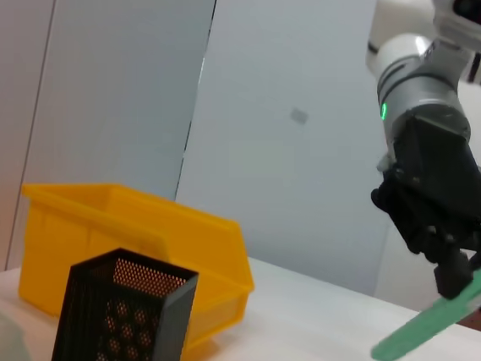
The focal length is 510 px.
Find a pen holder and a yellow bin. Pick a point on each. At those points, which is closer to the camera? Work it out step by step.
Pen holder: at (120, 307), depth ≈ 34.3 cm
Yellow bin: at (145, 234), depth ≈ 45.0 cm
Depths: 34.3 < 45.0
Answer: pen holder
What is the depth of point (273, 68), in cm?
95.6
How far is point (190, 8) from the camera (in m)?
0.881
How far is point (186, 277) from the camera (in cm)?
40.2
